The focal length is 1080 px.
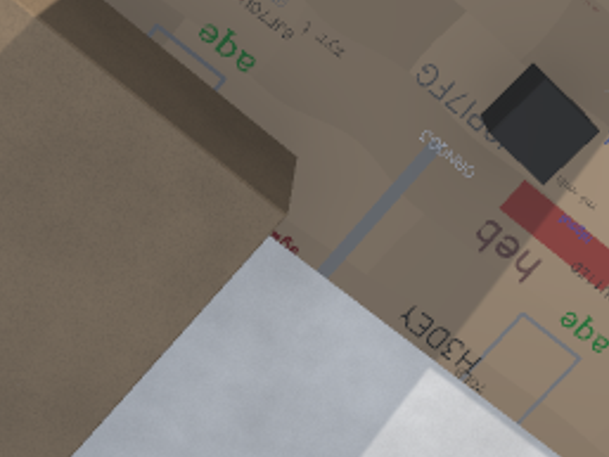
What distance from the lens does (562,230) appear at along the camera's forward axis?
0.417 m

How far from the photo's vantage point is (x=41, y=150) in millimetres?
344

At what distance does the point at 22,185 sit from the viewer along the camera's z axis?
34.9cm

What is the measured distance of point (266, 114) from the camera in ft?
1.331

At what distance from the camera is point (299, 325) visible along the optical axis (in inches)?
17.23

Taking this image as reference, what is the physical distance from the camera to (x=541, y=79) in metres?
0.372

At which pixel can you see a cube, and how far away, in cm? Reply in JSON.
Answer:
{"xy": [539, 124], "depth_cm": 37.4}
